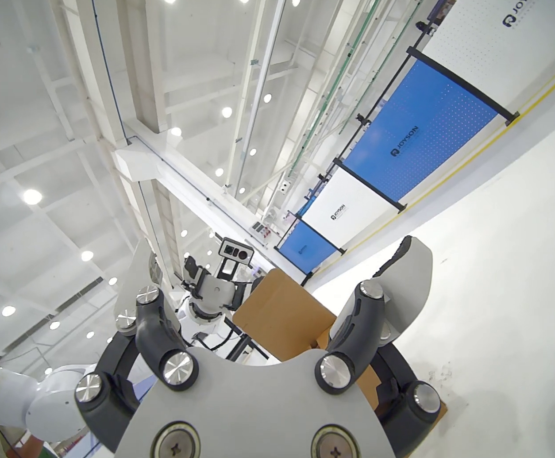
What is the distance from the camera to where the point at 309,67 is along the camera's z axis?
442.6 centimetres

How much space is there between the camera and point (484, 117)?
6.611ft

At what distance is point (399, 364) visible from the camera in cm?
8.1

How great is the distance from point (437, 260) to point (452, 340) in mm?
139

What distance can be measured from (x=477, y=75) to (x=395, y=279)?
9.591 feet

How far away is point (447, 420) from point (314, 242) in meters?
3.822

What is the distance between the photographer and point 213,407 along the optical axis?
0.049m

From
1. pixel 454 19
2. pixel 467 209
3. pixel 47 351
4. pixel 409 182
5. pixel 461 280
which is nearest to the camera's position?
pixel 461 280

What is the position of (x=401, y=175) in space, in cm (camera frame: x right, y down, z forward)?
(154.8, -67.3, 268.6)

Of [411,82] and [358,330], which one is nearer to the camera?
[358,330]

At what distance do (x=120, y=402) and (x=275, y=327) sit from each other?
203mm

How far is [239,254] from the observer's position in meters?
0.406

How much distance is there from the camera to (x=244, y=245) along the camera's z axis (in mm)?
411

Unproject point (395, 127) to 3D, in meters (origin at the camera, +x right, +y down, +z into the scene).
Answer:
(1.368, -1.189, 2.460)

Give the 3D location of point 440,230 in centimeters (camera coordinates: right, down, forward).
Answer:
(27.3, 0.4, 35.8)

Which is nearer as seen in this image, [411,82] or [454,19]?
[454,19]

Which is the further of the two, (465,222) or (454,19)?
(454,19)

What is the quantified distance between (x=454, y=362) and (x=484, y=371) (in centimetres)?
3.0

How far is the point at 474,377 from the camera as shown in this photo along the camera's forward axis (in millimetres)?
156

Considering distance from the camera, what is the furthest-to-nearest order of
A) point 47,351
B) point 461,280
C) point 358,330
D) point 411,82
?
point 47,351
point 411,82
point 461,280
point 358,330

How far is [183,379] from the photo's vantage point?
5.2 cm

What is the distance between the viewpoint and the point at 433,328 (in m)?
0.229

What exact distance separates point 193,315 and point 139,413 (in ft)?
1.205
